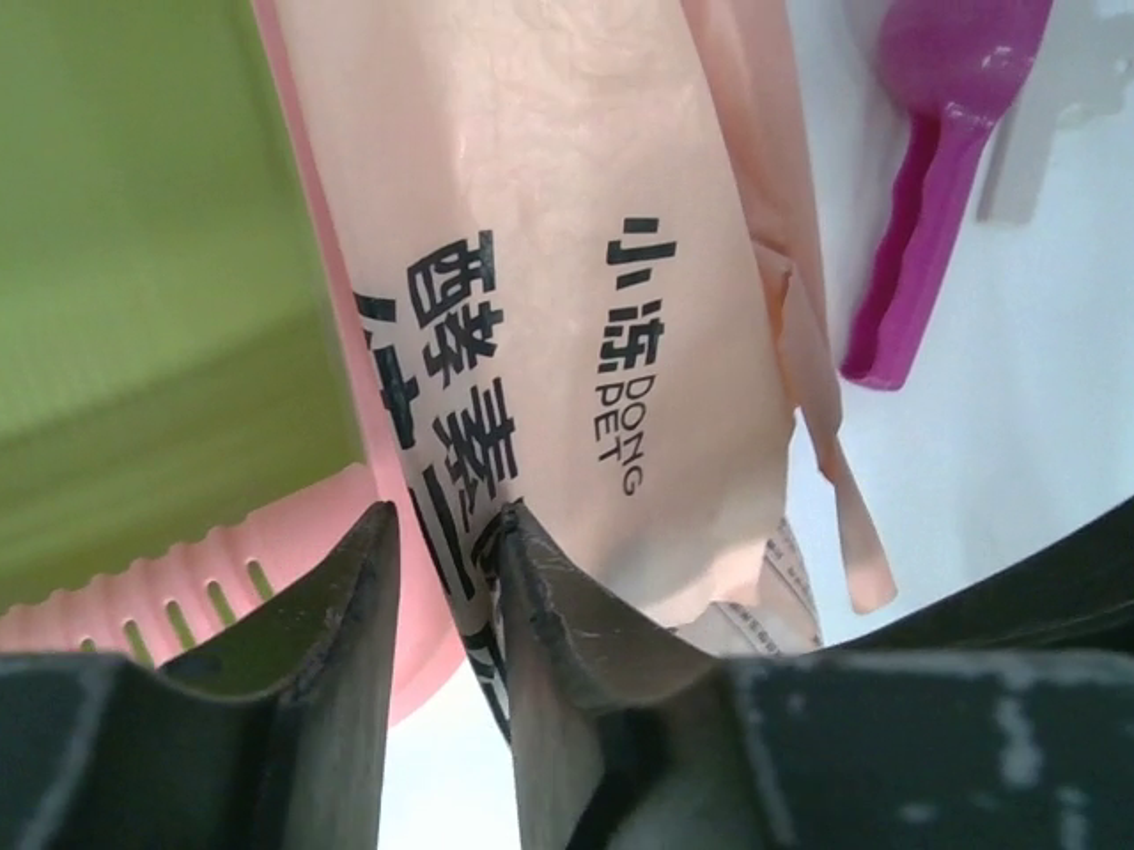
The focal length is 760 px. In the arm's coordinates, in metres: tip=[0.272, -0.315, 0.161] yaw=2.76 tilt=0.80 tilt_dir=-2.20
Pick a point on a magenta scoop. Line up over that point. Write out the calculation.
Magenta scoop: at (961, 45)
Where the gripper would land: (447, 519)
Offset right in the picture ~ 0.216 m
Offset up in the picture ~ 0.142 m
Picture right, in the arm's axes = (cos(yaw), sin(yaw)) = (cos(2.76), sin(2.76)) = (-0.928, 0.372)
Picture up, in the arm's axes = (-sin(yaw), cos(yaw)) = (-0.372, -0.928)
Move = offset right * picture right + offset up * picture up = 0.216 * (-0.928, 0.372) + 0.142 * (-0.372, -0.928) = (-0.253, -0.051) m
New position = tip + move = (0.272, -0.315) + (-0.253, -0.051) = (0.019, -0.366) m
Distance to move = sqrt((-0.253)**2 + (-0.051)**2) = 0.258 m
Lined up to begin with (within 0.02 m)? 0.258 >= 0.02, so no
